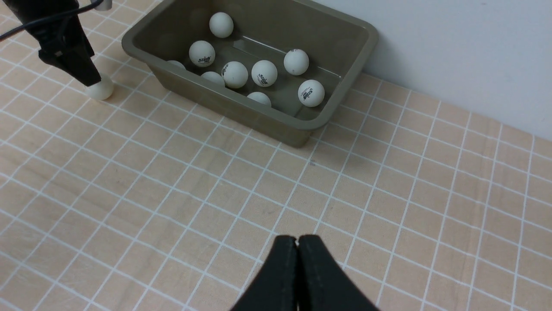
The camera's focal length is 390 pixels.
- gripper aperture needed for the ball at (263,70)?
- 4.0 cm.
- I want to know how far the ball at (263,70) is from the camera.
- 58.3 cm.
